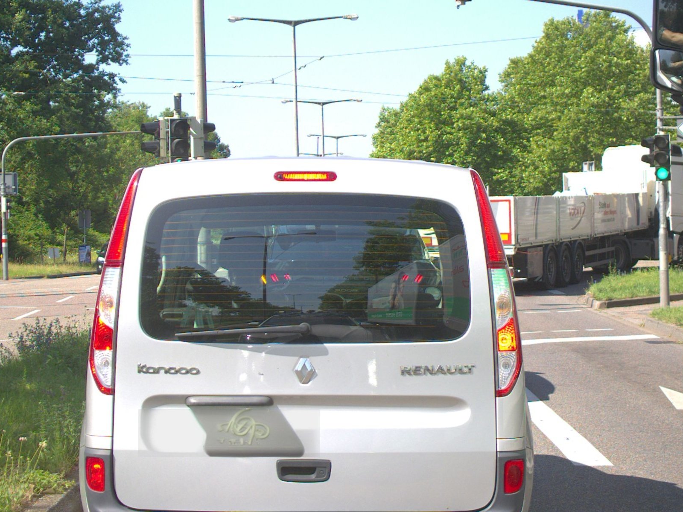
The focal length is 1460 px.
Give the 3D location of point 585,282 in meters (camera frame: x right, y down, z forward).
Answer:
(6.05, 0.66, 36.43)

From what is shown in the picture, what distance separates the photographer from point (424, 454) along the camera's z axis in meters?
5.31

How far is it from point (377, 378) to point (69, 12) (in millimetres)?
70326

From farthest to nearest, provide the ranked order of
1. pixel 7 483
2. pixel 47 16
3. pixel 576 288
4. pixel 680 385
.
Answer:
pixel 47 16 > pixel 576 288 > pixel 680 385 > pixel 7 483

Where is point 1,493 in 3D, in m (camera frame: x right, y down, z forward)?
(-1.54, 1.07, 6.63)

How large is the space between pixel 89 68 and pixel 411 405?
71.6 meters

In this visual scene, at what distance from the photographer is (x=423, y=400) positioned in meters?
5.30

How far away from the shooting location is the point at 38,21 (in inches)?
2714

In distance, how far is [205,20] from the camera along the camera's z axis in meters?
23.7

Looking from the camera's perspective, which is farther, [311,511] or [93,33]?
[93,33]

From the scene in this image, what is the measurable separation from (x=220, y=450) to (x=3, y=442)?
358cm

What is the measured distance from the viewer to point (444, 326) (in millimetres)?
5467

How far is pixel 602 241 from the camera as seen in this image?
39863 millimetres

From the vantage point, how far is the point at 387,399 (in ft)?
17.3

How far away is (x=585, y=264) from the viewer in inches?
1420

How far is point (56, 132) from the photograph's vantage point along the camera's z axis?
68361 millimetres

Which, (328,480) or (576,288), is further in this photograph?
(576,288)

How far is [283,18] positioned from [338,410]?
182 ft

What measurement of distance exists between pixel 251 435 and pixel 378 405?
0.53 meters

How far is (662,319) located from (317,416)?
18.0 m

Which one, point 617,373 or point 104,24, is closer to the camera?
point 617,373

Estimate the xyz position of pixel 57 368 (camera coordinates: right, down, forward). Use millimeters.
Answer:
(-2590, 1015, 13323)

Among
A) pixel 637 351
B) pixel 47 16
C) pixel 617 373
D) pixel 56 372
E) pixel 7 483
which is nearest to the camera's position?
pixel 7 483
